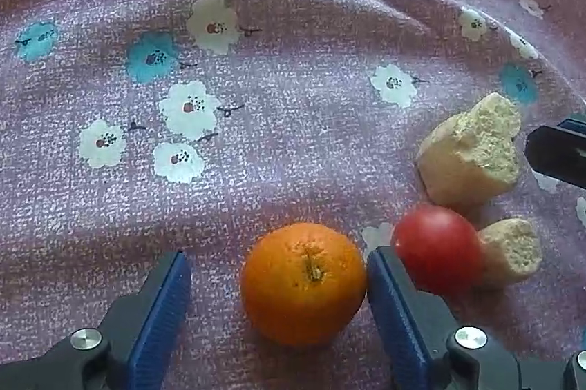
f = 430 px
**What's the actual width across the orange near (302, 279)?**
1.3 inches.

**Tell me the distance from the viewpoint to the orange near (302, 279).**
4.2 inches.

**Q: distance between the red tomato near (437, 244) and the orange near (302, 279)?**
1.8 inches.

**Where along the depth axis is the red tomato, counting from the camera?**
4.8 inches.

